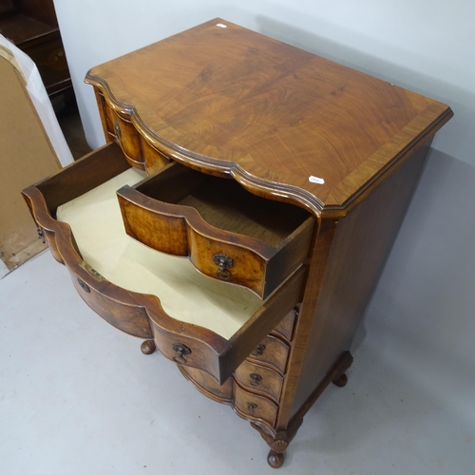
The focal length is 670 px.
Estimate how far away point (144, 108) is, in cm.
167.9
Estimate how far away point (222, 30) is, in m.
2.008
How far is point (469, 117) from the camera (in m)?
1.809
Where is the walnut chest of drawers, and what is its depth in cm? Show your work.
Pixel: (240, 210)
Endpoints: (244, 31), (271, 465)
Span in pixels = √((271 − 244)² + (465 − 31)²) = 435 px
True span ≈ 110.0 cm
Depth = focal length × true span / span in pixels = 670 × 110.0 / 435 = 169.4 cm
